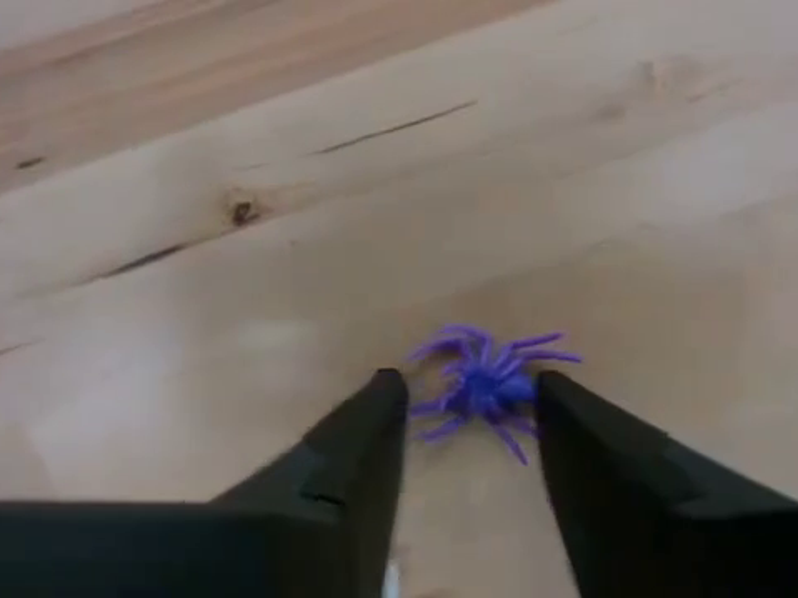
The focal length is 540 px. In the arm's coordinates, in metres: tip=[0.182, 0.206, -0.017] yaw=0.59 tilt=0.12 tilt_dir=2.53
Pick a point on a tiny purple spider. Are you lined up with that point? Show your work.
Tiny purple spider: at (490, 382)
Spot straight below the gripper: (478, 398)
Error right in the image ≈ 0.002 m
Error up in the image ≈ 0.006 m
Image right, in the arm's axes = (cos(yaw), sin(yaw)) = (cos(0.59), sin(0.59)) = (0.831, 0.556)
Image up, in the arm's axes = (-sin(yaw), cos(yaw)) = (-0.556, 0.831)
Move = error right × image right + error up × image up = 0.002 × (0.831, 0.556) + 0.006 × (-0.556, 0.831) = (-0.002, 0.006) m
Goal = tip + move = (0.182, 0.206) + (-0.002, 0.006) = (0.180, 0.212) m
Length of the move = √((-0.002)² + 0.006²) = 0.006 m
Lined up (within 0.02 m)? 0.006 < 0.02, so yes
